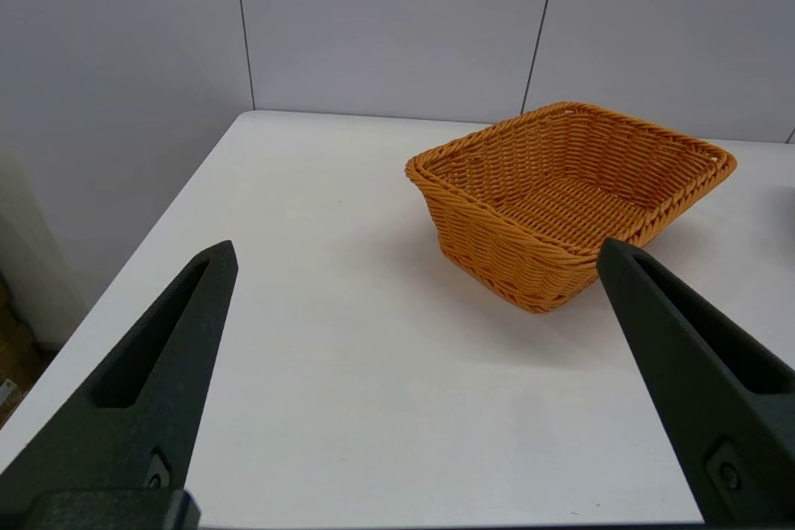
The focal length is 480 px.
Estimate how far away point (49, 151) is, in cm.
78.0
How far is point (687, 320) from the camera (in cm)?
9.3
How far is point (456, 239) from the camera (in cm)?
41.8
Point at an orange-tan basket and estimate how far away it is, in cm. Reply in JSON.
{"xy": [569, 201], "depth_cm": 53.7}
